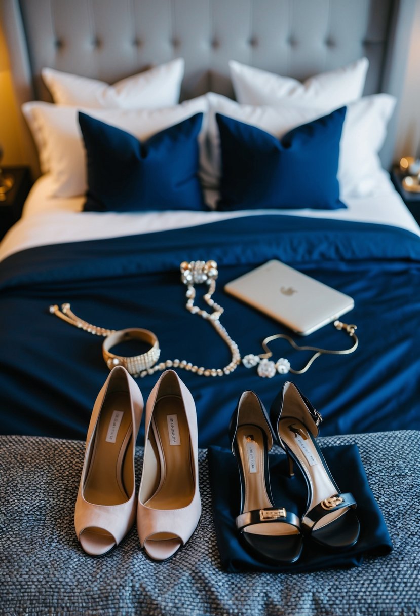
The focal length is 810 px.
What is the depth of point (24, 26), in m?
1.769
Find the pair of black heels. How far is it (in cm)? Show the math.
Location: (310, 459)
Endpoints: (252, 391), (299, 557)
Span in pixels = sqrt((299 - 252)^2 + (557 - 391)^2) = 173 px
True span ≈ 23.3 cm
Depth = focal length * true span / span in pixels = 810 * 23.3 / 173 = 109.1 cm
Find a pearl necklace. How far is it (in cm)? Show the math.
Location: (153, 355)
Endpoints: (51, 312), (219, 318)
Span in pixels = sqrt((219 - 51)^2 + (318 - 312)^2) = 168 px
True span ≈ 27.0 cm
Depth = focal length * true span / span in pixels = 810 * 27.0 / 168 = 130.2 cm
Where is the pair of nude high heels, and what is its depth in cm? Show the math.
Location: (157, 475)
Endpoints: (145, 550), (165, 371)
Span in pixels = sqrt((165 - 145)^2 + (550 - 371)^2) = 180 px
True span ≈ 25.0 cm
Depth = focal length * true span / span in pixels = 810 * 25.0 / 180 = 112.5 cm
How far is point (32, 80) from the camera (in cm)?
182.0
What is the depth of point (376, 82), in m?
1.842
